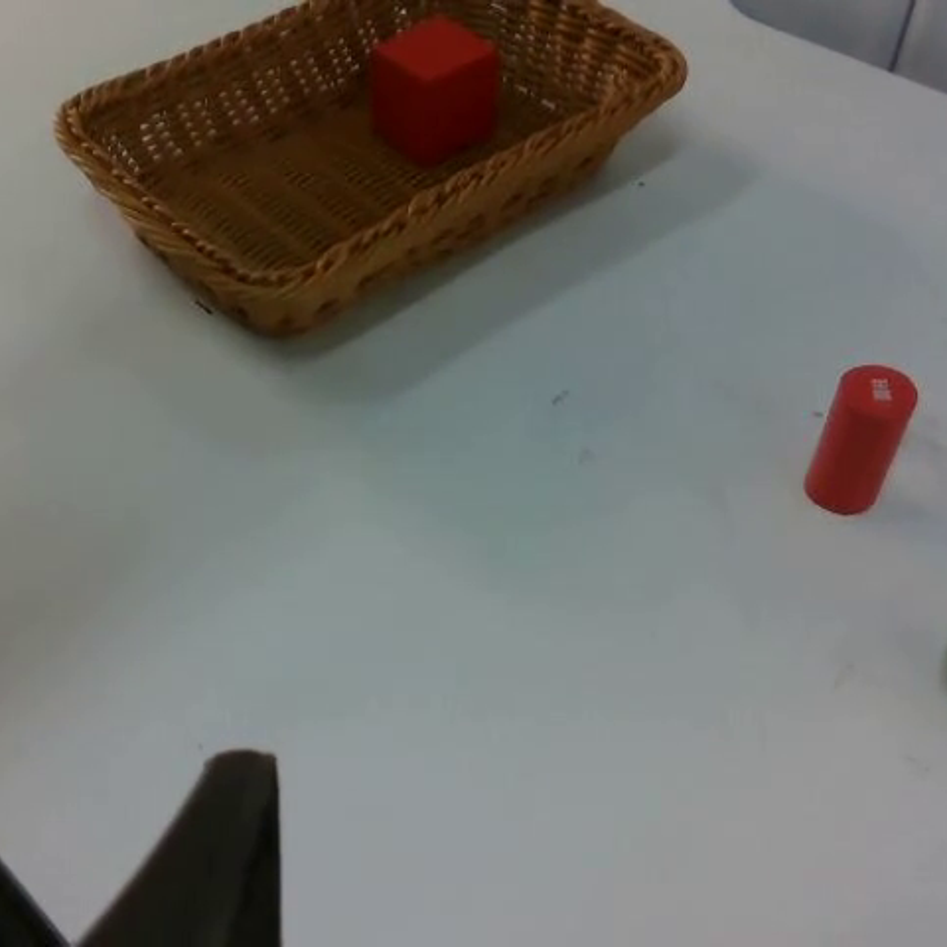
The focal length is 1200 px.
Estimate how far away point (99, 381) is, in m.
0.578
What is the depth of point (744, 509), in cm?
50.7
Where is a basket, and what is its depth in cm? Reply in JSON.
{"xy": [239, 156], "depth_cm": 67.3}
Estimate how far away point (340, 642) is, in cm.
47.2
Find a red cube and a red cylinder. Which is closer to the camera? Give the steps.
Red cube: pixel (437, 73), depth ≈ 62.0 cm
Red cylinder: pixel (874, 399), depth ≈ 46.3 cm
Comparison: 46.3 < 62.0
Closer to the camera: red cylinder
